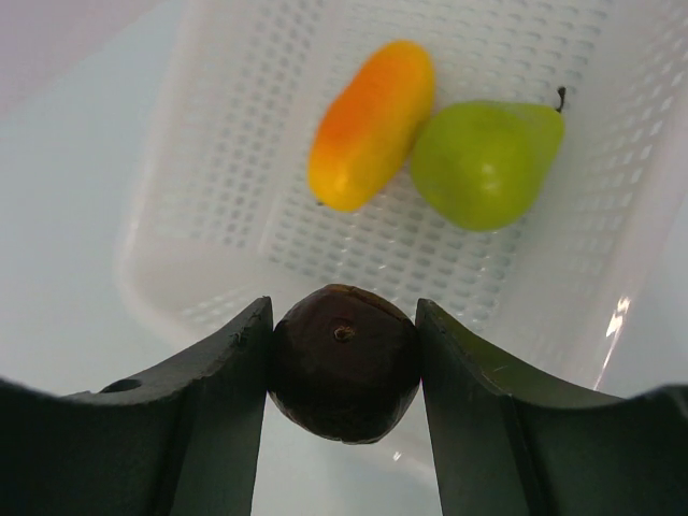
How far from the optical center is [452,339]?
105mm

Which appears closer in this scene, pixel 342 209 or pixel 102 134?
pixel 342 209

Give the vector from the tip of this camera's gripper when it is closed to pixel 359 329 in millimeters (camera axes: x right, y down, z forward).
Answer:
(4, 5, -20)

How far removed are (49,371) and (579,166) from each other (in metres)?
0.529

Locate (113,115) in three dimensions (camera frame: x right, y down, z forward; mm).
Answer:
(-248, -150, 434)

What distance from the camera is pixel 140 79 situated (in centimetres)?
42.3

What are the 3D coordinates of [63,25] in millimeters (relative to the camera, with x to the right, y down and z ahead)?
(-258, -211, 373)

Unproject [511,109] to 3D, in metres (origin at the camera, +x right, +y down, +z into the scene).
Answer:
(0.096, -0.089, 0.248)

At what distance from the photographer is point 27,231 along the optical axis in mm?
467

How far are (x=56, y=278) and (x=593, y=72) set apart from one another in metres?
0.525

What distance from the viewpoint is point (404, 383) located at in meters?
0.126

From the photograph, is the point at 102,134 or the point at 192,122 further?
the point at 102,134

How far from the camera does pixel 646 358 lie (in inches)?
10.27

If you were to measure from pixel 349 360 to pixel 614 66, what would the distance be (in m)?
0.235

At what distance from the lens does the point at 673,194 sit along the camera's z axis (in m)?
0.169

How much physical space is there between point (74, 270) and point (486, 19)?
0.452m

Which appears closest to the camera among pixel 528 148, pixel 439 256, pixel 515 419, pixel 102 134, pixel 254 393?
pixel 515 419

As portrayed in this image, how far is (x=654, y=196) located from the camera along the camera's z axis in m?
0.172

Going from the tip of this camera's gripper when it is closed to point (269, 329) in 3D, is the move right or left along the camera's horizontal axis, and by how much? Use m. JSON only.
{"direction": "left", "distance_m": 0.025}

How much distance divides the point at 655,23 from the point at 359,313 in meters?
0.219

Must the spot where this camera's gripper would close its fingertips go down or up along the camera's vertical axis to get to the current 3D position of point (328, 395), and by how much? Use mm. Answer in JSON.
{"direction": "down", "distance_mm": 22}

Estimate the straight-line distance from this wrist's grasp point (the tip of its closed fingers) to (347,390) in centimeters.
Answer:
3.6

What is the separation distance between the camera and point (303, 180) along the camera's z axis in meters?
0.314

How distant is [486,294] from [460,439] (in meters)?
0.203

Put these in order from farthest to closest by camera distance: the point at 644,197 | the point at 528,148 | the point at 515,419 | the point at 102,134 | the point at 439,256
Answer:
the point at 102,134, the point at 439,256, the point at 528,148, the point at 644,197, the point at 515,419

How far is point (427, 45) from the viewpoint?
29.2 centimetres

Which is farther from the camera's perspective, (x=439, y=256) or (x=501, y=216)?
(x=439, y=256)
